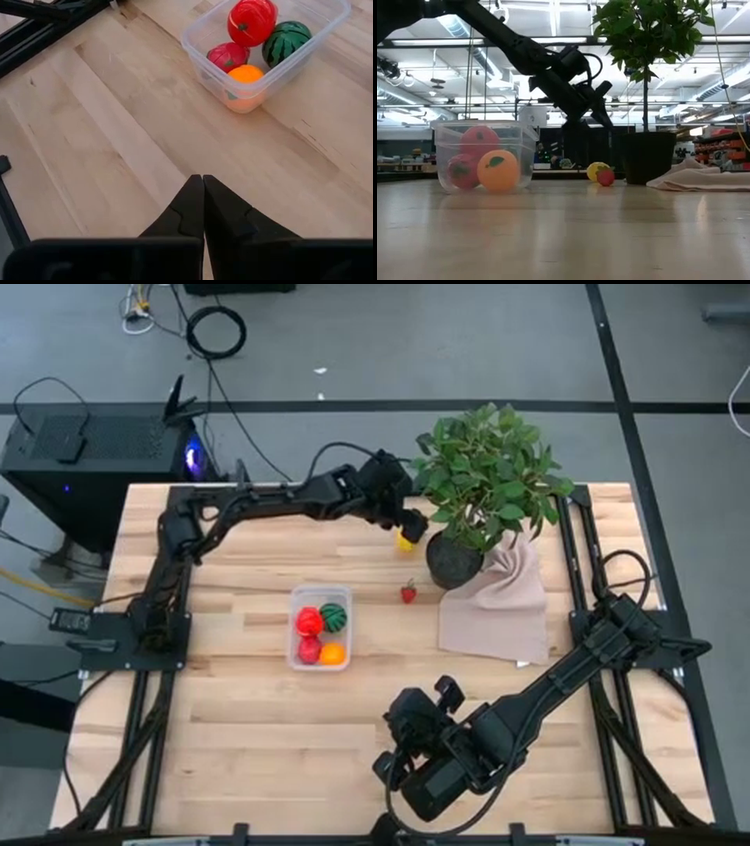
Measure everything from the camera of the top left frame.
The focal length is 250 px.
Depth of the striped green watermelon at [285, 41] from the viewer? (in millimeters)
304 millimeters, roughly.

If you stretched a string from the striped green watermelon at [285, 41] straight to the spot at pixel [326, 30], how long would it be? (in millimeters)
I'd say 45 millimeters.

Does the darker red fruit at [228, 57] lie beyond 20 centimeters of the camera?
yes

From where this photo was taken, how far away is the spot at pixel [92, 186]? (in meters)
Its depth is about 0.324 meters.

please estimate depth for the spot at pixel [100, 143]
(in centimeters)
Somewhere near 35.0 centimeters.

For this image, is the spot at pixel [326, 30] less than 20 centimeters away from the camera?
no

